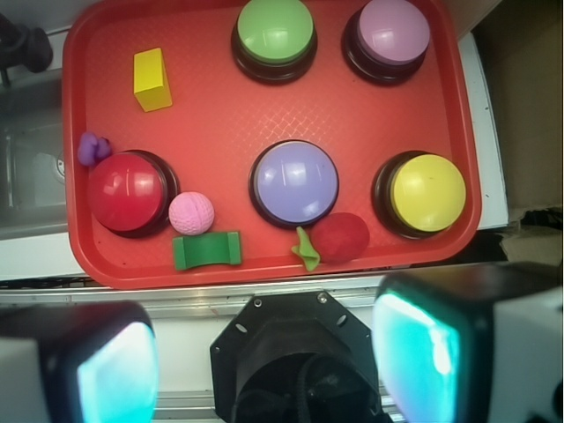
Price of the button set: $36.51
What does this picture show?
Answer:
A red tray holding colourful dome buttons, toy blocks and other small items, seen from above with a robot gripper at the bottom edge.
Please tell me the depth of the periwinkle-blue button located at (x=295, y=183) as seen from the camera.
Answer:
29.3cm
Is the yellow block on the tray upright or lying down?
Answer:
Upright
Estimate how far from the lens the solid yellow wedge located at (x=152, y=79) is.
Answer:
30.1cm
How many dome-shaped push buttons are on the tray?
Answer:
There are five dome-shaped push buttons on the tray.
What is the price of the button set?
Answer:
It is $36.51
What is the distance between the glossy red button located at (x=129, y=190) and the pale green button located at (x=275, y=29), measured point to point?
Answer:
22.1cm
